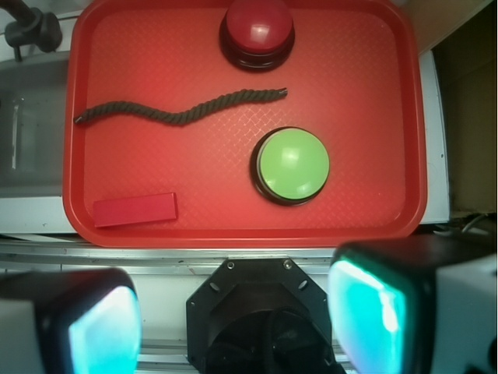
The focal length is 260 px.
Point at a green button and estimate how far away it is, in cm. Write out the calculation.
Location: (292, 165)
Opposite edges: (257, 163), (329, 163)
Apparent size = 329 - 257 = 72 px
Real size ≈ 7.3 cm
Depth = focal length × real size / apparent size = 260 × 7.3 / 72 = 26.4 cm
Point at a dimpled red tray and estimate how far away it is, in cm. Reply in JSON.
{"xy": [366, 93], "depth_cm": 29.5}
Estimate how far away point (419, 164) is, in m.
0.28
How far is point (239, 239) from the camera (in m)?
0.28
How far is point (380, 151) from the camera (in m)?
0.29
